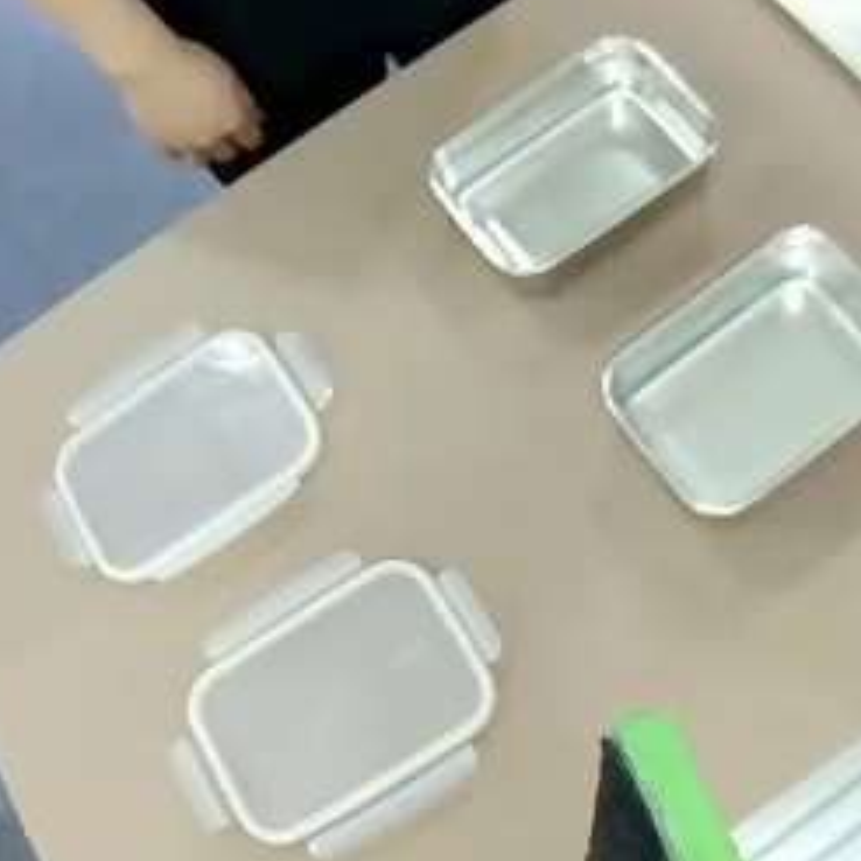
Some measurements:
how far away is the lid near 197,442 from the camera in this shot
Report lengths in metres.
0.912

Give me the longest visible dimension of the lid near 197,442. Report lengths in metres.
0.224

